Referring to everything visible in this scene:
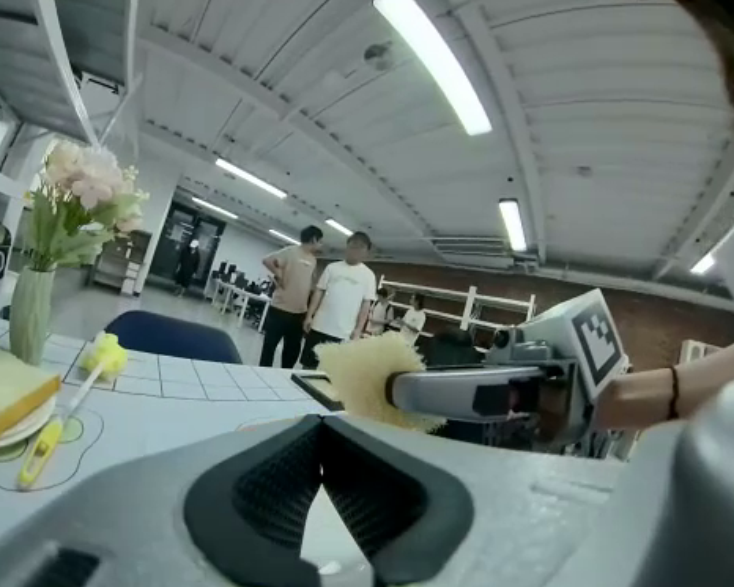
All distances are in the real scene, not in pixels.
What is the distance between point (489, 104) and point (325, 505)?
2.618 meters

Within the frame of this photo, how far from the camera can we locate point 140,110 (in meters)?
1.897

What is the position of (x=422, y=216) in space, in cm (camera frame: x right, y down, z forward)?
(98.9, -133.3, 406.9)

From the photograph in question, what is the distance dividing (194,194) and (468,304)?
19.035ft

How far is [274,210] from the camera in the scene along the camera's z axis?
478.8cm

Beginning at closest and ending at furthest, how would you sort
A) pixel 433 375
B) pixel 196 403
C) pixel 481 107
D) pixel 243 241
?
1. pixel 433 375
2. pixel 196 403
3. pixel 481 107
4. pixel 243 241

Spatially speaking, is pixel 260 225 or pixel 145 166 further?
pixel 260 225

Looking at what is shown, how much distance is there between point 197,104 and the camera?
2.038 metres

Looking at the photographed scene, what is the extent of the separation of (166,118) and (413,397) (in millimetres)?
4392

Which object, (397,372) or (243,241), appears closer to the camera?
(397,372)

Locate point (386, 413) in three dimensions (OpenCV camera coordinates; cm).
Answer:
(1.4, 7.6, 14.2)

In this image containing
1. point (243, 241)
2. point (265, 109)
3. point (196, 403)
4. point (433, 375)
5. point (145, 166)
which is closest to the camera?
point (433, 375)

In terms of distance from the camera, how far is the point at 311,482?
88 mm

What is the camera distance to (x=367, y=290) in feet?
6.475

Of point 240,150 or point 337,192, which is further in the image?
point 337,192

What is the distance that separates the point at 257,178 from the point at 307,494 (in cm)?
387.8

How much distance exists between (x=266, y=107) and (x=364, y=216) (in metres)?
2.794

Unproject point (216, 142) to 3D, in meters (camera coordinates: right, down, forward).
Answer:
(-2.212, -2.397, 2.837)

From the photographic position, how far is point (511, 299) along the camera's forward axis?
13.296ft

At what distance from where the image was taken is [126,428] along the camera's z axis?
14.8 centimetres

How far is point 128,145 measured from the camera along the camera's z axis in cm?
229.7

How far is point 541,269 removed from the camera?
383.0cm

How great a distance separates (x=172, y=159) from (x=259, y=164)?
178.8cm
